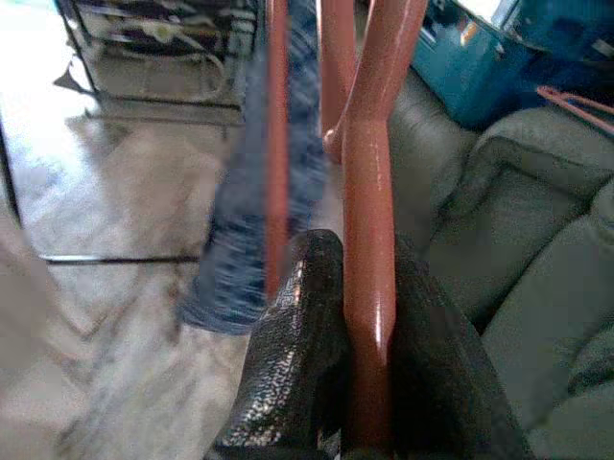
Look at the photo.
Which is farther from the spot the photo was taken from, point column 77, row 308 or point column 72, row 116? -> Point column 72, row 116
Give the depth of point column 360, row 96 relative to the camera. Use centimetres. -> 6.7cm
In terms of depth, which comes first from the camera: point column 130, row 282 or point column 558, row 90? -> Point column 558, row 90
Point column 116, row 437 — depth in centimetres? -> 68.4cm
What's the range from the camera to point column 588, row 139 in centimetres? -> 56.9cm
